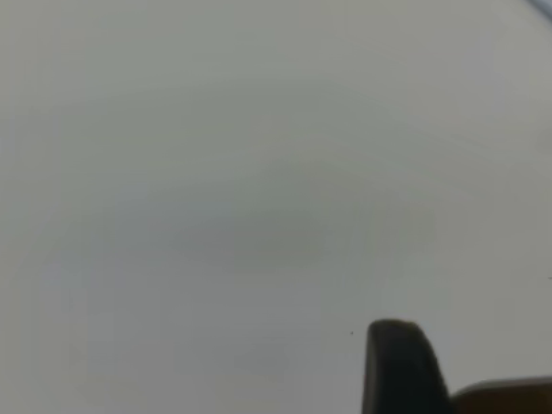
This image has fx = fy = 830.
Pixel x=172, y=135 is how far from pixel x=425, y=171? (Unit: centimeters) around 16.1 cm
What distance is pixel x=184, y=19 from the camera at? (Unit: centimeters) around 56.8 cm
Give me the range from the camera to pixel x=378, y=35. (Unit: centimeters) around 55.7 cm
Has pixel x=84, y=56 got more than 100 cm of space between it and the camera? nope
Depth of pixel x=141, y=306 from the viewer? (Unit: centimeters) around 48.4 cm
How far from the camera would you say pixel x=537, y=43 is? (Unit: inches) around 21.7 in
